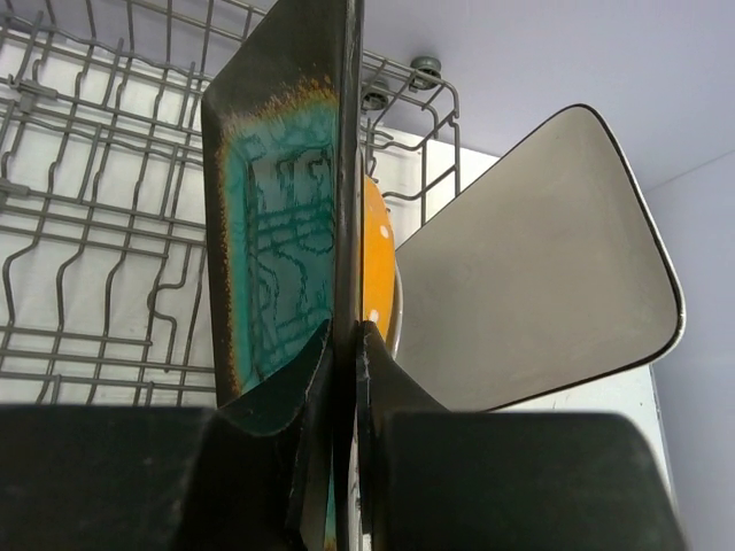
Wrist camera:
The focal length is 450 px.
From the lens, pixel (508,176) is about 290 millimeters away.
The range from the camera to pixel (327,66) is 143 millimeters.
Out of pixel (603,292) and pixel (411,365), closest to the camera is pixel (603,292).
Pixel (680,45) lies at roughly 386 millimeters from the camera.
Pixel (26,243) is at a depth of 323 millimeters.
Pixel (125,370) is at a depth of 327 millimeters.
